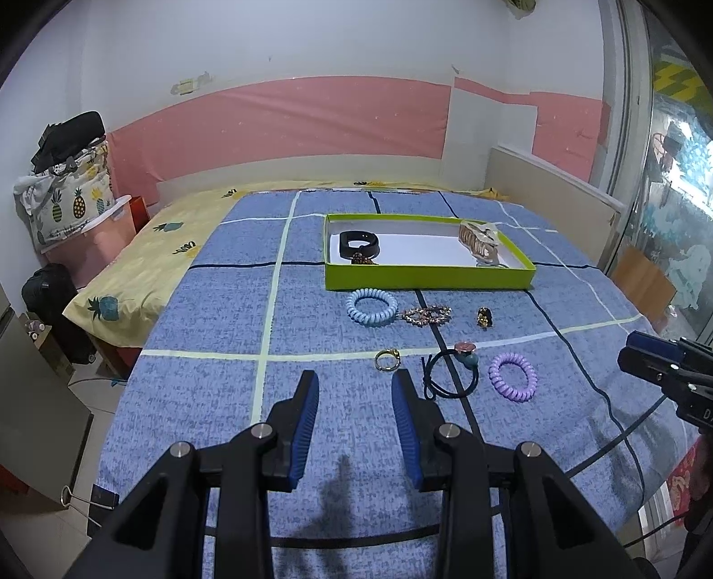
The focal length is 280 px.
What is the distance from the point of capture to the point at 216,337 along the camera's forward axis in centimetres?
24.1

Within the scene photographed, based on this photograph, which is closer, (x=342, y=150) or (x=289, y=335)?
(x=289, y=335)

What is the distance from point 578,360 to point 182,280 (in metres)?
0.492

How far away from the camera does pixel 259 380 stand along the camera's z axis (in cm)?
20.6

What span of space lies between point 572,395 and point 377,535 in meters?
0.217

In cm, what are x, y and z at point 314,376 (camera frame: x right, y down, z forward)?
(-1.8, 3.6, 11.1)

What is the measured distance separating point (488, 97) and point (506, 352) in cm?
164.2

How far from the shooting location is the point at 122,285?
702mm

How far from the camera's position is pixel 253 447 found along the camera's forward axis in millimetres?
65

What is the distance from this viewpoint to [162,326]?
24.5 centimetres

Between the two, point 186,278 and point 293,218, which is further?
point 293,218

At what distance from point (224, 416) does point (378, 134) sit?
1513 mm

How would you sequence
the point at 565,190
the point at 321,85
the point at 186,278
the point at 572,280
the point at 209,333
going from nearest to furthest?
the point at 209,333, the point at 186,278, the point at 572,280, the point at 565,190, the point at 321,85

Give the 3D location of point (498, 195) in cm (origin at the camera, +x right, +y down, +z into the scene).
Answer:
(75.7, -51.0, 128.9)

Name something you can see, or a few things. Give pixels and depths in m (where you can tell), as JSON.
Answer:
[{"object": "yellow pineapple sheet", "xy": [146, 266], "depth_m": 0.795}, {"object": "dark brooch", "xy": [484, 318], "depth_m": 0.265}, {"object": "gold ring", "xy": [386, 359]}, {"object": "black band", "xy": [359, 245]}, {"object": "beige headboard", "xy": [557, 185], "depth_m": 0.909}, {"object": "glass door", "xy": [674, 199]}]

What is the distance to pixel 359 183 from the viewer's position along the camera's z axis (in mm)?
1490

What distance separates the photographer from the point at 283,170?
141.6 cm

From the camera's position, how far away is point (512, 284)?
322mm
